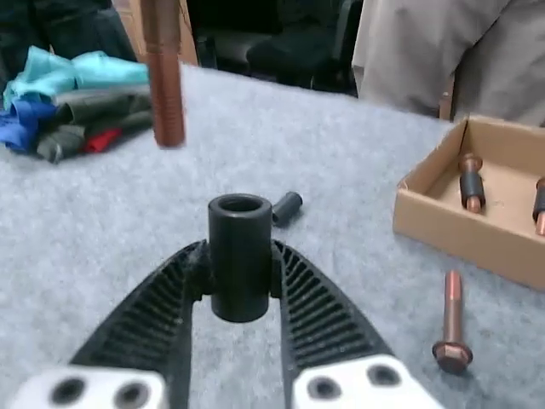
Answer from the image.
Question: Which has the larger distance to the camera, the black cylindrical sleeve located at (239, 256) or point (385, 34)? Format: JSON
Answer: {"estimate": "point (385, 34)"}

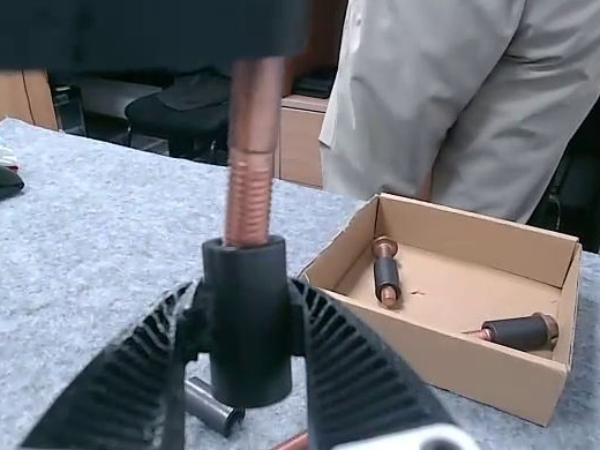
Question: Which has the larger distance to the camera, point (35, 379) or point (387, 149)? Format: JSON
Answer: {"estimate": "point (387, 149)"}

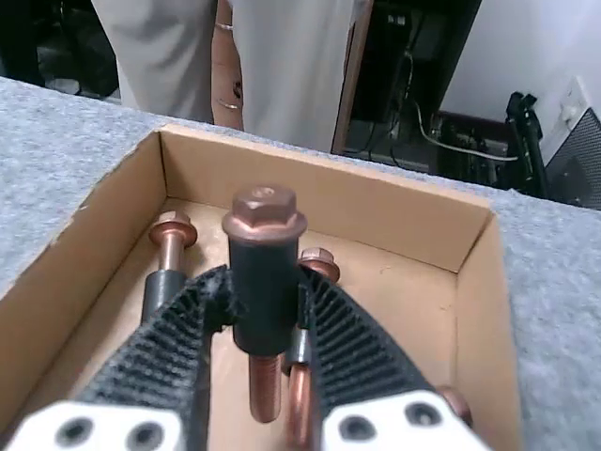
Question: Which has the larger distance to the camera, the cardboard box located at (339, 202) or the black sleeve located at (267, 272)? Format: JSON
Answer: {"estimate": "cardboard box"}

